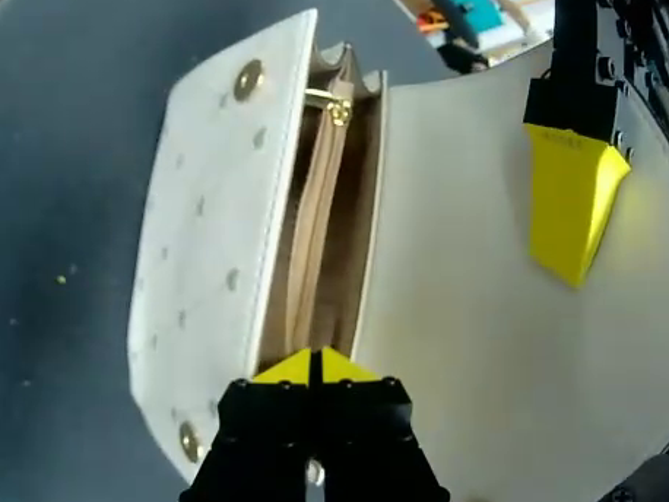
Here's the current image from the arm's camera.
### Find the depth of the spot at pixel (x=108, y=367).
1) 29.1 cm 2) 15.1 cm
2) 15.1 cm

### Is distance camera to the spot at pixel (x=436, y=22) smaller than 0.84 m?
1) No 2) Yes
1) No

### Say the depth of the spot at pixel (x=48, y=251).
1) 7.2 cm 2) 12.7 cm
2) 12.7 cm

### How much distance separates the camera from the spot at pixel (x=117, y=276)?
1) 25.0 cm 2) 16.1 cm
2) 16.1 cm

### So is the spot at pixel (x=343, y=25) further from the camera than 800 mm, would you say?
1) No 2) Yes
1) No

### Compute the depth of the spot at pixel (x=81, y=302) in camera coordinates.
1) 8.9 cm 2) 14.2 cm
2) 14.2 cm

